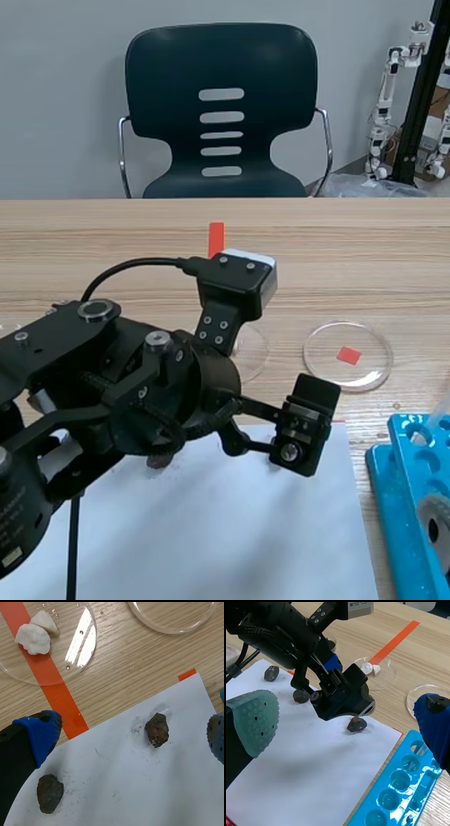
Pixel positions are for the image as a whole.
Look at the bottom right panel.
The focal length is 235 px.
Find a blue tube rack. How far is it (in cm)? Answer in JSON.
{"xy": [404, 792], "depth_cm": 27.4}
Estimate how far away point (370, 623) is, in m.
0.560
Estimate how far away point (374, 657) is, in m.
0.473
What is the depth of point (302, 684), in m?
0.264
